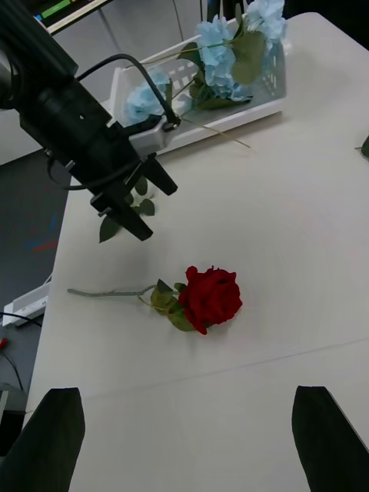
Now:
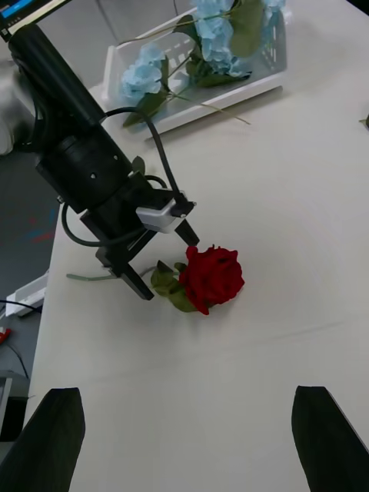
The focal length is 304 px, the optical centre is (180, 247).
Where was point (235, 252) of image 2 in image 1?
[234, 274]
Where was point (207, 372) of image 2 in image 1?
[204, 392]
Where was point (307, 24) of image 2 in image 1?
[306, 53]
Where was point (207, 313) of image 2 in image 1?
[205, 332]
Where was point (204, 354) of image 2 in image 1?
[202, 374]
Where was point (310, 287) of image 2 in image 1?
[307, 310]
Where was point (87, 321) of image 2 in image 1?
[86, 337]
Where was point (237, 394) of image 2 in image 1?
[233, 415]
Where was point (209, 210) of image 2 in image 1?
[209, 230]
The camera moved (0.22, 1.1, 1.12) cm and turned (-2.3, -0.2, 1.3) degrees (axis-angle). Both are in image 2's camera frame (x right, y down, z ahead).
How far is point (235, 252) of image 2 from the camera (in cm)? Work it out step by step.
In image 1: (234, 274)
Lens distortion: small
Without the rotation = (234, 274) rotated by (2.3, 0.2, -1.3) degrees = (235, 261)
Shift in y = 261 − 252 = 9 px, too small to triangulate
Depth ≈ 37.6 cm
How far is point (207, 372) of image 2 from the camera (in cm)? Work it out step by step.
In image 1: (204, 392)
Lens distortion: small
Without the rotation = (204, 392) rotated by (2.3, 0.2, -1.3) degrees = (208, 377)
Shift in y = 377 − 372 = 5 px, too small to triangulate
Depth ≈ 35.4 cm
